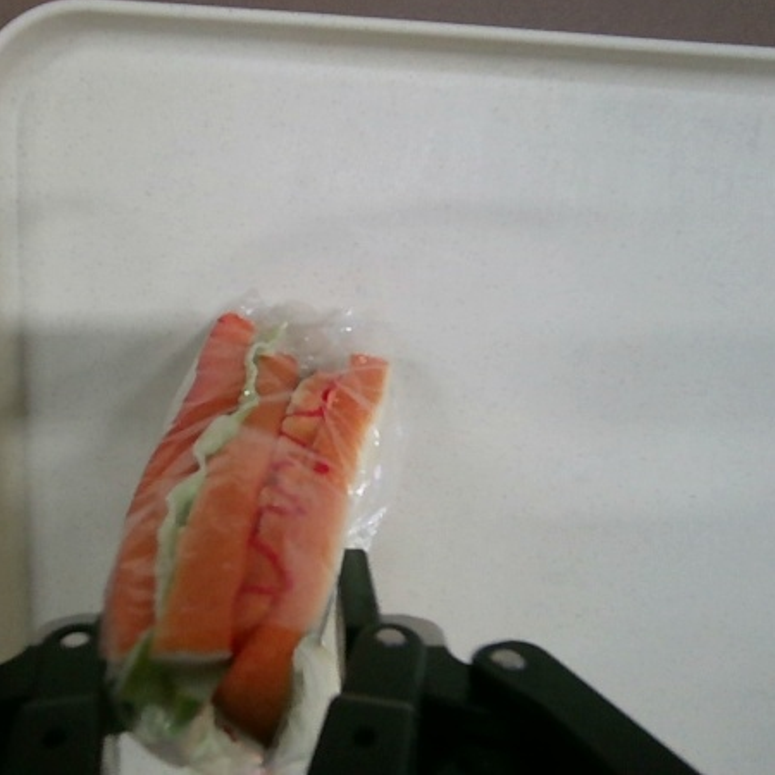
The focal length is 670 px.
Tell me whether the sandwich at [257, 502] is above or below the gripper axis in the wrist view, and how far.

30 mm up

